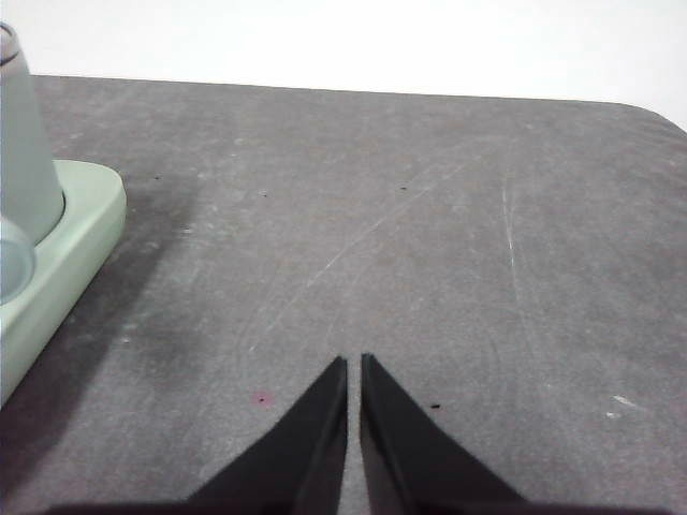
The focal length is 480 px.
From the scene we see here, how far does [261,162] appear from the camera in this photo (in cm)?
47.4

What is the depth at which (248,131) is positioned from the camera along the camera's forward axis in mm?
536

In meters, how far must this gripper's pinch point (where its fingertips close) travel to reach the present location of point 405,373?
0.15

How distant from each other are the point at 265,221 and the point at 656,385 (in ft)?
0.93

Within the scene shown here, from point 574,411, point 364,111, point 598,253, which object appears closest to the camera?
point 574,411

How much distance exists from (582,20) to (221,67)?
0.47 meters

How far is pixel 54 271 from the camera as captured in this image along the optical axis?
9.50 inches

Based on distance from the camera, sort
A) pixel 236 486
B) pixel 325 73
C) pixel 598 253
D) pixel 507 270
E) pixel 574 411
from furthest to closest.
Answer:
1. pixel 325 73
2. pixel 598 253
3. pixel 507 270
4. pixel 574 411
5. pixel 236 486

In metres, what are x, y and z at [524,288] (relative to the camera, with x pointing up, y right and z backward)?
(-0.022, 0.119, -0.335)

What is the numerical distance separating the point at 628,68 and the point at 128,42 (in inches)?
26.30

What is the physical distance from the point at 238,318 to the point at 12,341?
0.12 meters

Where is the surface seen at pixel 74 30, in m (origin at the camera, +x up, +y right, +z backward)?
(0.297, -0.365, -0.637)

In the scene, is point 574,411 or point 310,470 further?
point 574,411

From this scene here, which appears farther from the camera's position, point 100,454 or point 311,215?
point 311,215

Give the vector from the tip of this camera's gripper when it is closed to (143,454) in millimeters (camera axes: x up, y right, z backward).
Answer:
(-60, -95, -97)

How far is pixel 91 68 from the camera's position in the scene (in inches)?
26.17

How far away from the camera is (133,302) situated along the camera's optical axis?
30.2 cm

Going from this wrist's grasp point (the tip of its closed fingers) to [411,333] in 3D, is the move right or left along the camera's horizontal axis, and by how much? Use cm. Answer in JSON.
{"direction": "right", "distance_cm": 3.5}

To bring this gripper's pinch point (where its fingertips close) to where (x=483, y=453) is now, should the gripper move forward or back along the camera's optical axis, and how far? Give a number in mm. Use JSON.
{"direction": "forward", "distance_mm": 108}

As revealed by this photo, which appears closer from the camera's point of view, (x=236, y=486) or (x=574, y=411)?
(x=236, y=486)

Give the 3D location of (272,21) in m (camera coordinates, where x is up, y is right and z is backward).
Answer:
(0.304, -0.103, -0.630)

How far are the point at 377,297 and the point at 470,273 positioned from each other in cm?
7.5

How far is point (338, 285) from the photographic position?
0.33m

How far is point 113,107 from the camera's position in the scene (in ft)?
1.88

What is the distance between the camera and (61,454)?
0.22 m

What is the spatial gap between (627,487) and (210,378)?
0.681ft

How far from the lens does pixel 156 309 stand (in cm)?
29.8
